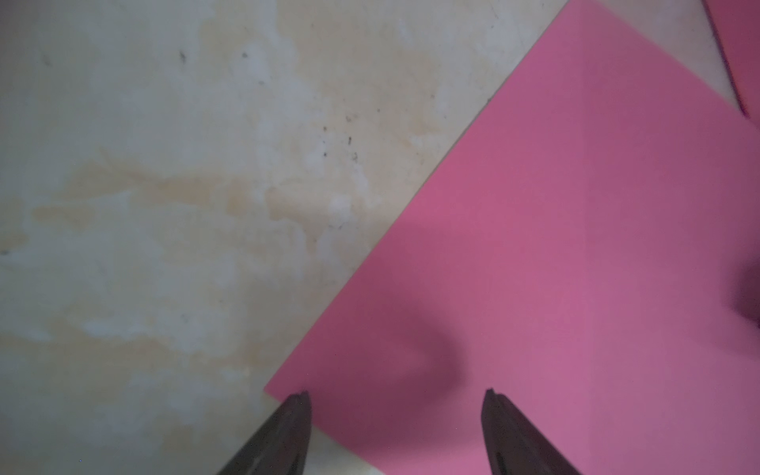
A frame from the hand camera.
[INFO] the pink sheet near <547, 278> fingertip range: 7.8 cm
